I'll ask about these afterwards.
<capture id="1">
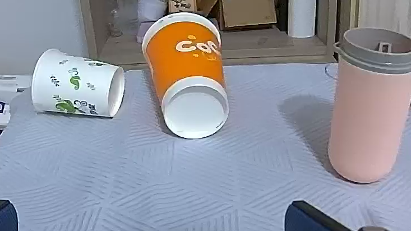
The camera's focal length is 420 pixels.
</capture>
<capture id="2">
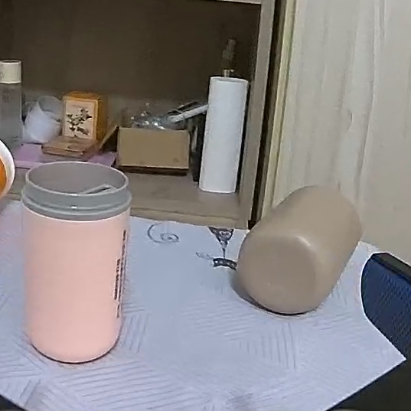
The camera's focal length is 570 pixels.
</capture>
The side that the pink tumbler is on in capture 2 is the left.
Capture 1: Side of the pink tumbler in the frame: right.
